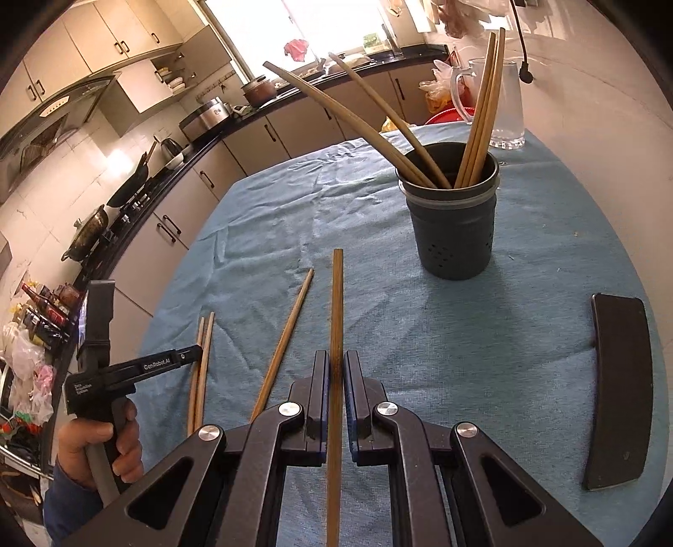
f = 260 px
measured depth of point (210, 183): 128.1 centimeters
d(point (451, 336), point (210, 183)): 150.2 centimeters
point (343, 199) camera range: 35.9 centimeters
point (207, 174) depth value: 126.0 centimeters
